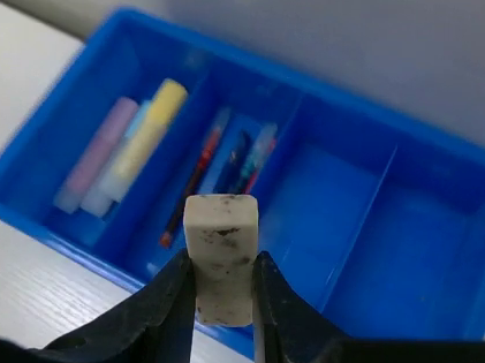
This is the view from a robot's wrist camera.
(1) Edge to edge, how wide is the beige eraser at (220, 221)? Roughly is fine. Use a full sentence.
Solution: In reality, the beige eraser at (220, 221) is 18 millimeters wide.
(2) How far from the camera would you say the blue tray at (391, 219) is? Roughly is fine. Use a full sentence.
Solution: The distance between the lens and the blue tray at (391, 219) is 376 millimeters.
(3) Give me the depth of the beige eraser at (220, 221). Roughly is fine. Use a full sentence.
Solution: From the viewpoint of this photo, the beige eraser at (220, 221) is 123 millimeters away.
